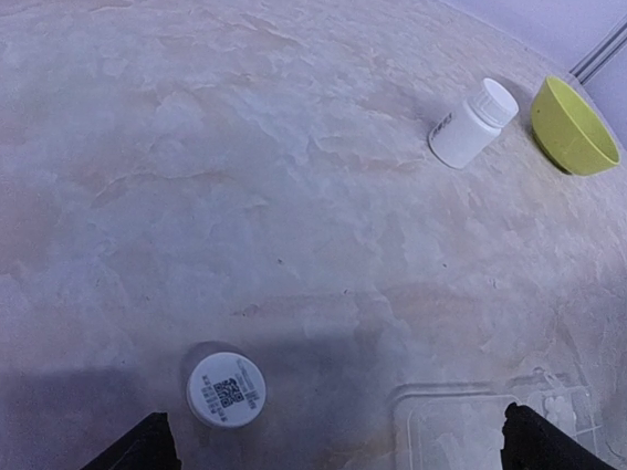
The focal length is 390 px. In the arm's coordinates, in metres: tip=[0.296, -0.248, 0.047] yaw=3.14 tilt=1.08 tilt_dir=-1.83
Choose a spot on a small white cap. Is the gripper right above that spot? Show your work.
Small white cap: at (493, 104)
Spot straight below the gripper: (288, 443)
Offset right in the image ≈ 0.096 m
Offset up in the image ≈ 0.168 m
Image right, in the arm's axes = (cos(yaw), sin(yaw)) = (cos(3.14), sin(3.14)) = (-1.000, 0.002)
Image up, in the arm's axes = (-sin(yaw), cos(yaw)) = (-0.002, -1.000)
Move = offset right × image right + offset up × image up = 0.096 × (-1.000, 0.002) + 0.168 × (-0.002, -1.000) = (-0.096, -0.168) m
Goal = tip + move = (0.296, -0.248) + (-0.096, -0.168) = (0.200, -0.416) m
Distance to move = √((-0.096)² + (-0.168)²) = 0.193 m
Lined up (within 0.02 m)? 0.193 ≥ 0.02, so no
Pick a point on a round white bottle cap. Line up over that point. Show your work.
Round white bottle cap: at (226, 392)
Spot straight below the gripper: (288, 443)
Offset right in the image ≈ -0.025 m
Offset up in the image ≈ 0.015 m
Image right, in the arm's axes = (cos(yaw), sin(yaw)) = (cos(3.14), sin(3.14)) = (-1.000, 0.002)
Image up, in the arm's axes = (-sin(yaw), cos(yaw)) = (-0.002, -1.000)
Move = offset right × image right + offset up × image up = -0.025 × (-1.000, 0.002) + 0.015 × (-0.002, -1.000) = (0.025, -0.015) m
Goal = tip + move = (0.296, -0.248) + (0.025, -0.015) = (0.321, -0.263) m
Distance to move = √(0.025² + (-0.015)²) = 0.029 m
Lined up to begin with (within 0.02 m)? 0.029 ≥ 0.02, so no
